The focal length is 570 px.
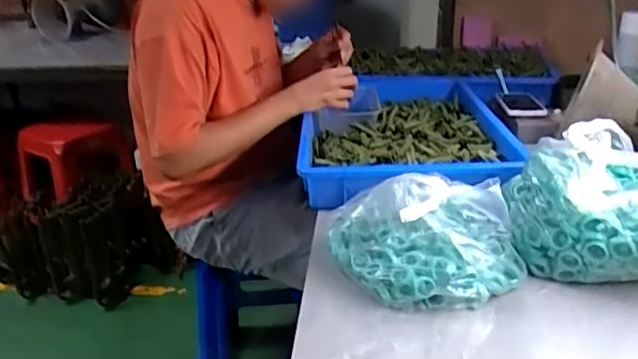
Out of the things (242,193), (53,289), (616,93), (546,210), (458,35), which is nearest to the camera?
(546,210)

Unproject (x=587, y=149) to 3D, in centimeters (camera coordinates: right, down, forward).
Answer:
(33.3, -3.8, 70.9)

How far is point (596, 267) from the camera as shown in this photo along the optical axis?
0.677 meters

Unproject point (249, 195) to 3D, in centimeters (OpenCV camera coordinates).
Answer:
(-14.1, 3.3, 115.7)

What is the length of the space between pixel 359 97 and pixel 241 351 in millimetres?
844

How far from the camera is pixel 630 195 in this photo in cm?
65.7

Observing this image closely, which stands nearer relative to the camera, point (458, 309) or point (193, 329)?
point (458, 309)

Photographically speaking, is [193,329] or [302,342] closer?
[302,342]

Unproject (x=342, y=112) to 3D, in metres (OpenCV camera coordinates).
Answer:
(0.050, -0.140, 1.192)

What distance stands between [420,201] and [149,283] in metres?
1.600

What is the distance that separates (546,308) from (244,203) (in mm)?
650

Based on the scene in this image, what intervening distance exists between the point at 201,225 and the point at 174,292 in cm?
93.6

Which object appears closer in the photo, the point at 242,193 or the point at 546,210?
the point at 546,210

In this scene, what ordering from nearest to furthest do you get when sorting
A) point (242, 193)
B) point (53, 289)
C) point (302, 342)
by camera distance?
1. point (302, 342)
2. point (242, 193)
3. point (53, 289)

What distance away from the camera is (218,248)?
4.021 ft

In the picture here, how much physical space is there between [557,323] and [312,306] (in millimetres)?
281

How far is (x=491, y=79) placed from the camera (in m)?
1.399

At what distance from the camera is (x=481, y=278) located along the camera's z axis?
0.666m

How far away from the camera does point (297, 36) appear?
2246mm

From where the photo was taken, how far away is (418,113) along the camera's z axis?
1.233m

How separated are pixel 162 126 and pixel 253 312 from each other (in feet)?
2.955

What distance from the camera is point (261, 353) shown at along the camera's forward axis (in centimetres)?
168.9

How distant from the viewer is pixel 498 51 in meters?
1.532
